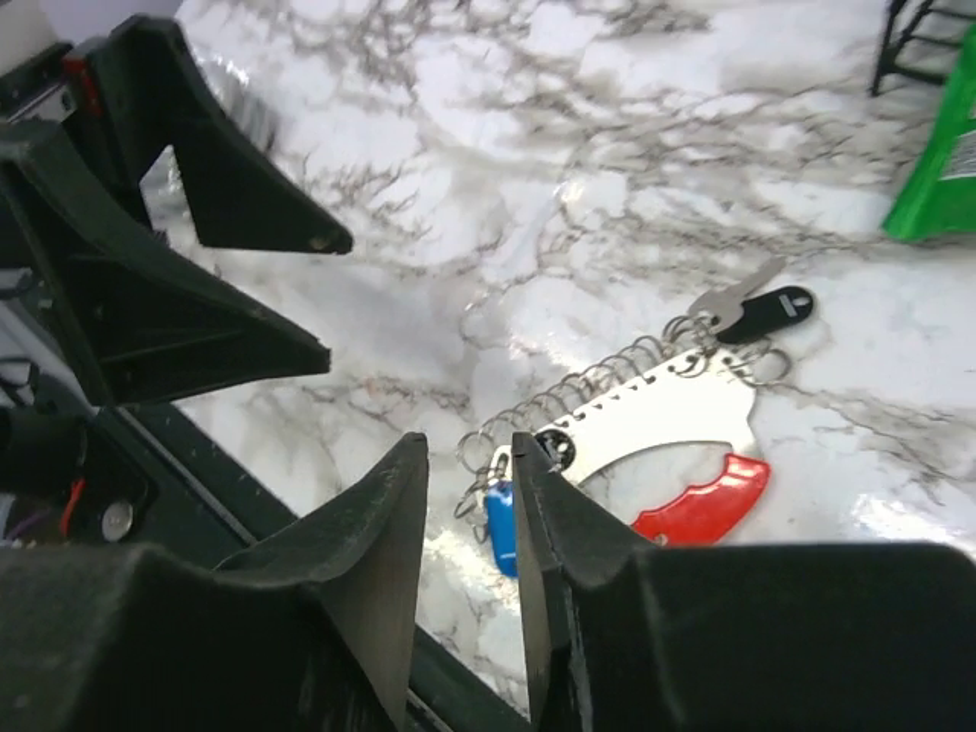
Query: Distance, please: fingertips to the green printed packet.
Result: 23.6 cm
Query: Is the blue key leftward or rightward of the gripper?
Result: right
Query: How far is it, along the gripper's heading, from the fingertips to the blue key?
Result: 6.4 cm
